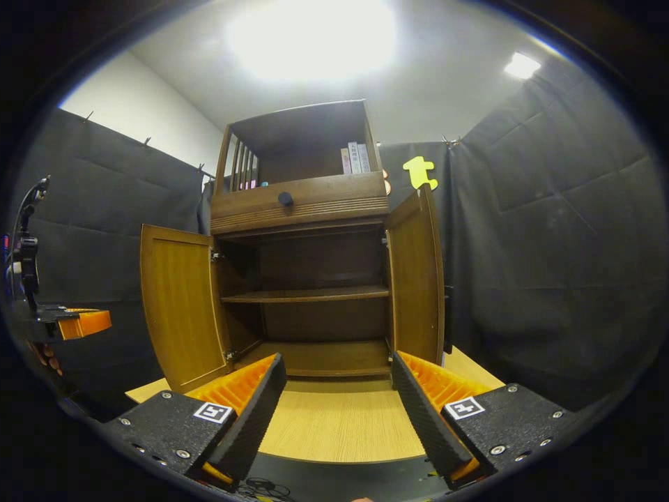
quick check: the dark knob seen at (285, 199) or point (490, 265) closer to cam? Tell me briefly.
It's the dark knob seen at (285, 199).
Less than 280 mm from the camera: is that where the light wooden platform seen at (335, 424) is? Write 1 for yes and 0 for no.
0
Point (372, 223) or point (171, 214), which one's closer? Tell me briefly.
That would be point (372, 223).
